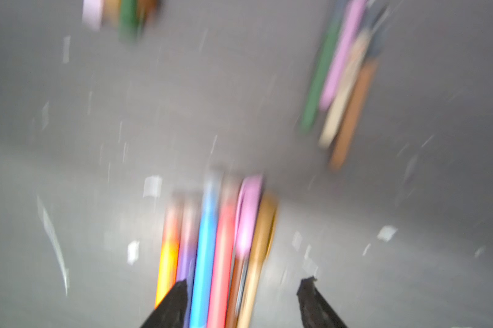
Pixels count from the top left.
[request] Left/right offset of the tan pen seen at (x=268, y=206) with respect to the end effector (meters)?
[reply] 0.020 metres right.
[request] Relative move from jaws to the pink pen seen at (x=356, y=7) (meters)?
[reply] 0.090 metres right, 0.124 metres up, 0.138 metres forward.
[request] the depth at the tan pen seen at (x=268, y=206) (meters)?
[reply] 0.172 metres.
